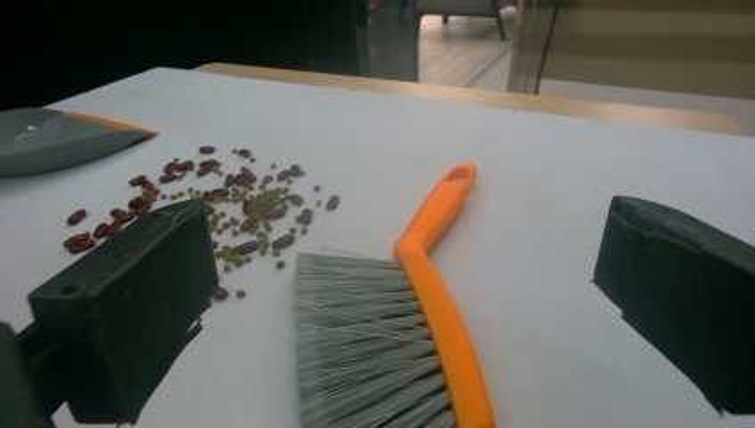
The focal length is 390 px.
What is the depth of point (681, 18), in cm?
113.0
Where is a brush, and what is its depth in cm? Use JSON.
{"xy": [387, 361], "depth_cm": 18.3}
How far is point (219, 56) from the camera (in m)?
1.203
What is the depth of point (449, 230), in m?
0.260
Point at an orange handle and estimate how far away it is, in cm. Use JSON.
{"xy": [433, 218], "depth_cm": 25.0}
